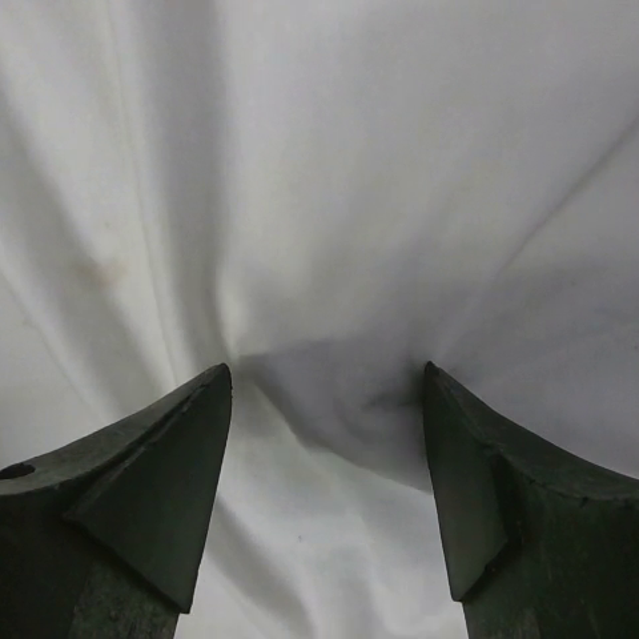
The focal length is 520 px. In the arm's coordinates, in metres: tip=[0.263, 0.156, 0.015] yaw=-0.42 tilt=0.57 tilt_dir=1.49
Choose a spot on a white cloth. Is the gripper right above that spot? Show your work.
White cloth: at (320, 196)
Spot straight below the gripper: (331, 371)
Error right in the image ≈ -0.002 m
Error up in the image ≈ 0.052 m
Image right, in the arm's axes = (cos(yaw), sin(yaw)) = (cos(-0.42), sin(-0.42)) = (0.913, -0.408)
Image up, in the arm's axes = (-sin(yaw), cos(yaw)) = (0.408, 0.913)
Move = error right · image right + error up · image up = -0.002 · (0.913, -0.408) + 0.052 · (0.408, 0.913) = (0.019, 0.048) m
Goal = tip + move = (0.263, 0.156) + (0.019, 0.048) = (0.282, 0.204) m
Distance to move = √(0.019² + 0.048²) = 0.052 m
Lined up (within 0.02 m)? 0.052 ≥ 0.02, so no
